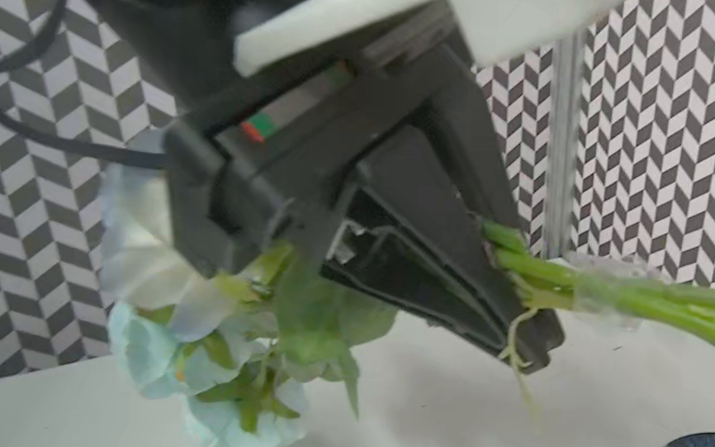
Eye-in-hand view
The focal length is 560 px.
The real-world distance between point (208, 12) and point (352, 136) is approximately 4.6cm.
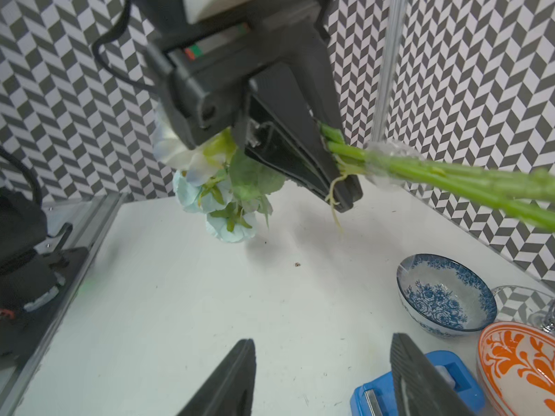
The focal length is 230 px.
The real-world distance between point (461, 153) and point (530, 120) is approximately 12.5cm.
